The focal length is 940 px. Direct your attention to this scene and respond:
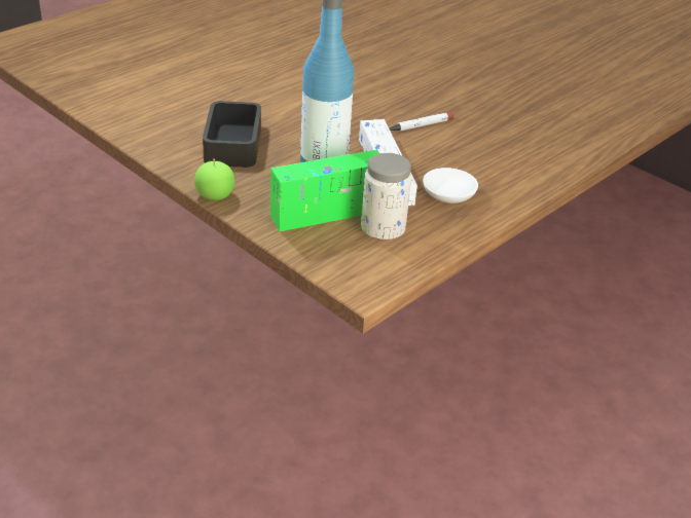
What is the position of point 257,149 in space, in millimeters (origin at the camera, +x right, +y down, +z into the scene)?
(-145, -181, 1546)

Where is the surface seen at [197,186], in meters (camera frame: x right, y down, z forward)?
(-0.223, -0.109, 1.409)

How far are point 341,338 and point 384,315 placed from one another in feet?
3.864

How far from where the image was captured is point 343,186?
54.22 inches

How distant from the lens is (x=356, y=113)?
66.03 inches

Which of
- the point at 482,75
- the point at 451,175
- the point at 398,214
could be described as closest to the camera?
the point at 398,214

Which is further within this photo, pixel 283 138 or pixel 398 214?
pixel 283 138

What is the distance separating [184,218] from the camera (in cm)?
282.7

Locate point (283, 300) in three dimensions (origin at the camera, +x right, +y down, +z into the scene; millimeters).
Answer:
(-169, 113, 2549)

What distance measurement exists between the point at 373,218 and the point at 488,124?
1.383ft

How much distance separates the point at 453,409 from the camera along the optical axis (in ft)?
7.435

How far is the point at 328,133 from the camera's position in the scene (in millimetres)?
1423

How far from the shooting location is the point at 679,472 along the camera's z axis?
215.5cm

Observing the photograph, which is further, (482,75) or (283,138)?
(482,75)

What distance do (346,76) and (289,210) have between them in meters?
0.214

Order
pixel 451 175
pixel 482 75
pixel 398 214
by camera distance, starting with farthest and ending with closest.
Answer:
1. pixel 482 75
2. pixel 451 175
3. pixel 398 214

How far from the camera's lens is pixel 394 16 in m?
2.026

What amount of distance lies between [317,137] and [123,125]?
0.380m

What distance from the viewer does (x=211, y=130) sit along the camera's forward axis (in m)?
1.556

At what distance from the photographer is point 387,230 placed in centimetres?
136.1

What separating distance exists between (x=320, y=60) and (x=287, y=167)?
0.163m

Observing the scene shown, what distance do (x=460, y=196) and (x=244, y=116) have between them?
0.416 metres
